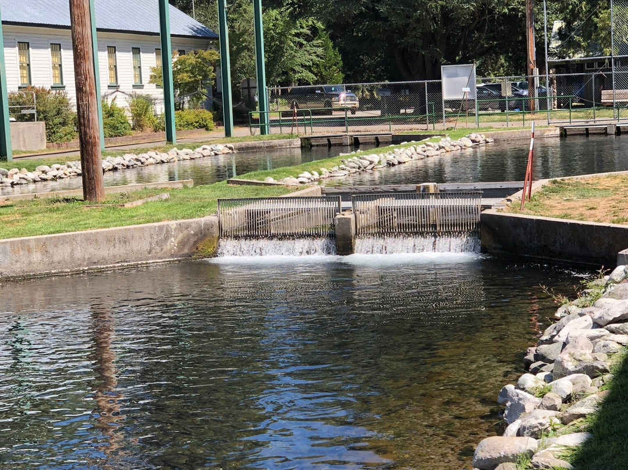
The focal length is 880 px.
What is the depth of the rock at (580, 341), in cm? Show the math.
Edges: (564, 347), (593, 347)
Actual span: about 24.9 cm
Span in the image = 593 - 564 = 29 px
Depth = focal length * actual span / span in the image = 880 * 24.9 / 29 = 755.6 cm
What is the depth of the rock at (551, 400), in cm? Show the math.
Edges: (540, 402), (562, 402)
Actual span: about 16.8 cm
Span in the image = 562 - 540 = 22 px
Depth = focal length * actual span / span in the image = 880 * 16.8 / 22 = 672.0 cm
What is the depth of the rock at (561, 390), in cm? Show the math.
Edges: (562, 378), (562, 401)
Actual span: about 18.7 cm
Span in the image = 401 - 378 = 23 px
Depth = focal length * actual span / span in the image = 880 * 18.7 / 23 = 715.5 cm
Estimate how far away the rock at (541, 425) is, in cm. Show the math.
Edges: (517, 436), (555, 411)
Actual span: about 32.3 cm
Span in the image = sqrt((555 - 517)^2 + (436 - 411)^2) = 45 px
Depth = focal length * actual span / span in the image = 880 * 32.3 / 45 = 631.6 cm
